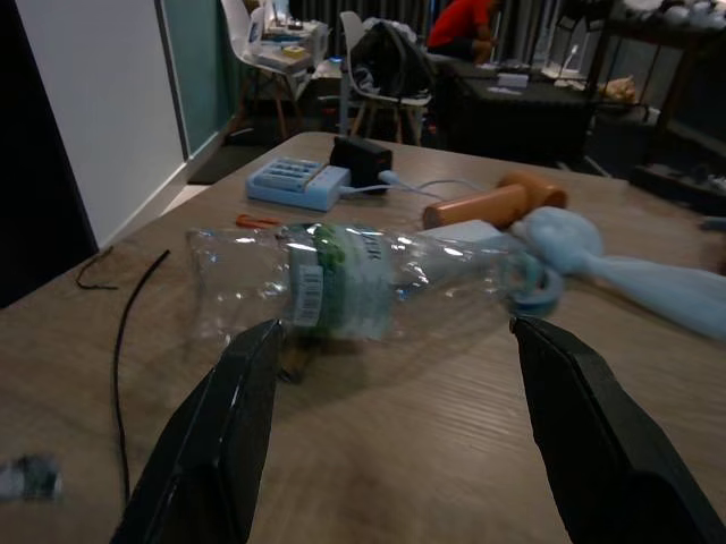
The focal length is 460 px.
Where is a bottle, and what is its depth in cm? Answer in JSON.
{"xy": [352, 282], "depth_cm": 21.8}
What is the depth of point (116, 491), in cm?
17.5
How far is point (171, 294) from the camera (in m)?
0.29
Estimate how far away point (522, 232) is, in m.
0.34
